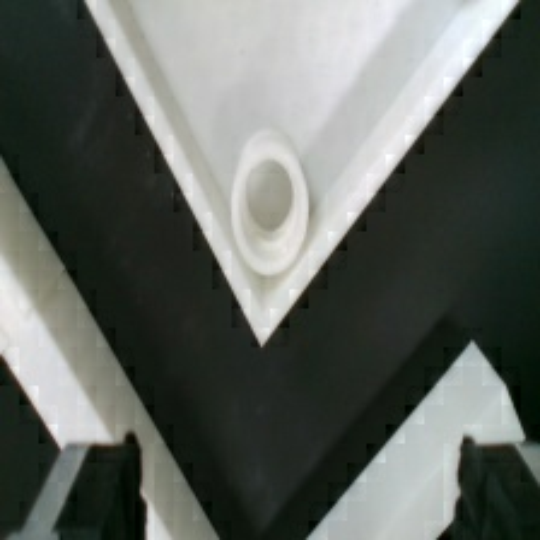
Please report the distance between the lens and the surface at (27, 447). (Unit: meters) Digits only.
0.20
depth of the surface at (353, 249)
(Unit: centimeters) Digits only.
19
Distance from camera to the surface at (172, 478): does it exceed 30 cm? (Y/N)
N
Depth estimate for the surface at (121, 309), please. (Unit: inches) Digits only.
8
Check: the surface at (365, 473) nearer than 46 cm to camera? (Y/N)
Y
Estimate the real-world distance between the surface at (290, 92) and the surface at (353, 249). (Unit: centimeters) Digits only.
5
